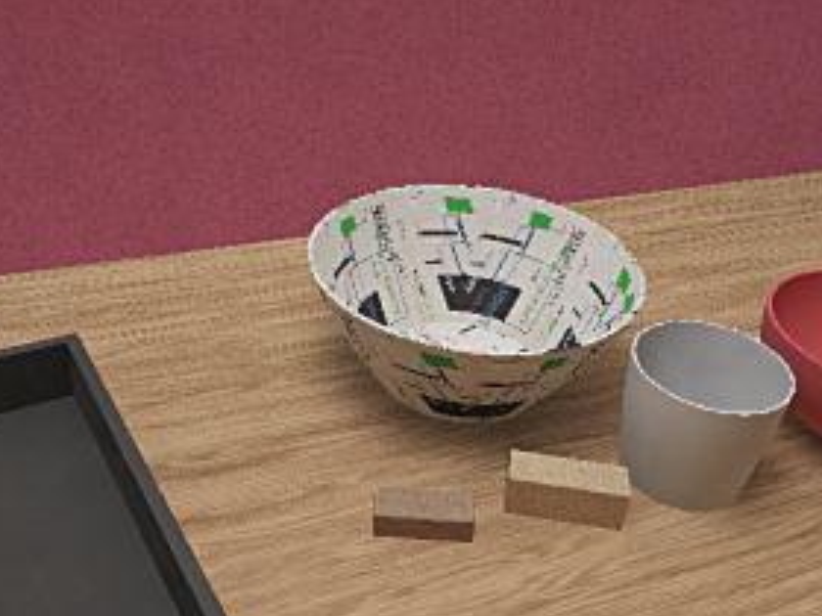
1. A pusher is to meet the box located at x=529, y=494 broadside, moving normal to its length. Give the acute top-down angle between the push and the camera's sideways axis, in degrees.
86
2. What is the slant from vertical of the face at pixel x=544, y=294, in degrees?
31
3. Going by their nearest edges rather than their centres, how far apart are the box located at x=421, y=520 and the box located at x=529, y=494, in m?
0.021
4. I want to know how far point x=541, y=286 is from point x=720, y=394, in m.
0.165
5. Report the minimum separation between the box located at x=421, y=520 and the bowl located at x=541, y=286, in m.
0.066
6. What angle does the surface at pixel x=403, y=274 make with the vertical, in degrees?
32
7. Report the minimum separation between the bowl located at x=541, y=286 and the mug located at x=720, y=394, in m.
0.009
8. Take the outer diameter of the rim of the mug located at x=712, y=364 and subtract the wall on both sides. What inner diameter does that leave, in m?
0.097
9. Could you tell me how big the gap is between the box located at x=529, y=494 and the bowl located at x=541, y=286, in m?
0.037
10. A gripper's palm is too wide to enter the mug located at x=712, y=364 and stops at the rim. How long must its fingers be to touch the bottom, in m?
0.079
